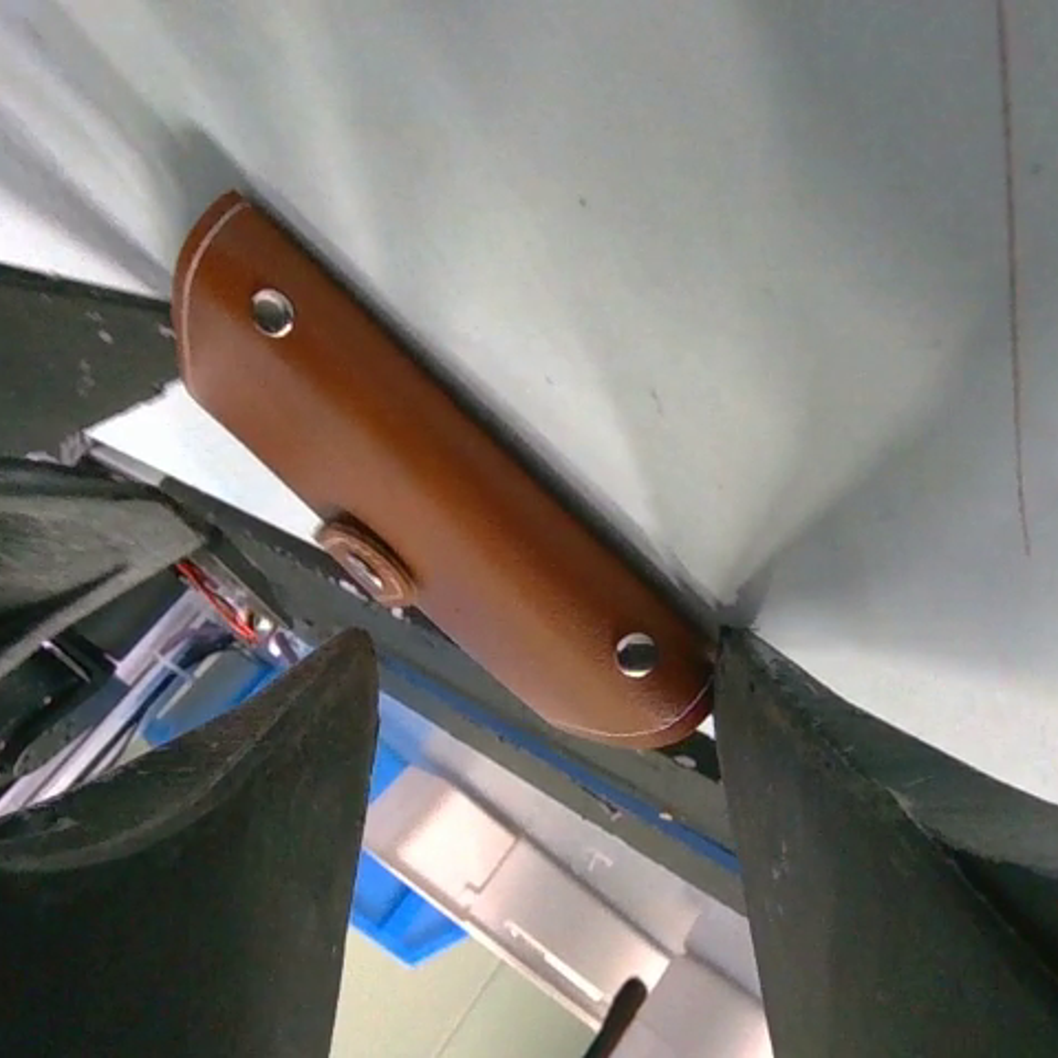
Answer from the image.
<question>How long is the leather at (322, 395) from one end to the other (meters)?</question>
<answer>Best guess, 0.104 meters.</answer>
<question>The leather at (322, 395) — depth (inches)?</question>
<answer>Estimated at 5.4 inches.</answer>
